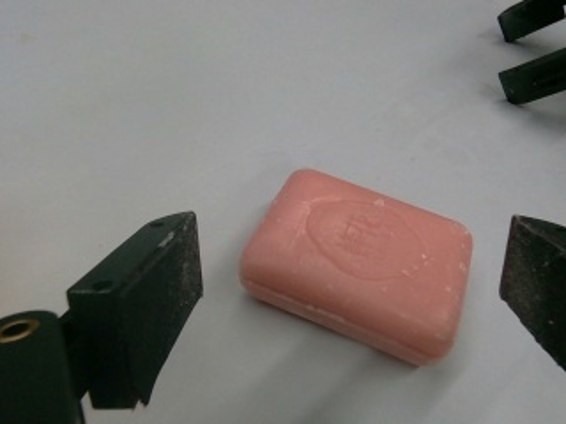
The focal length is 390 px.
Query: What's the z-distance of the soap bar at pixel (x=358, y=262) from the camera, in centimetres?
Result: 13.1 cm
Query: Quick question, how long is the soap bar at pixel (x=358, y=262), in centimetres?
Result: 7.5 cm
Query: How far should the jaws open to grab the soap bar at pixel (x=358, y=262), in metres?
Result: 0.053 m
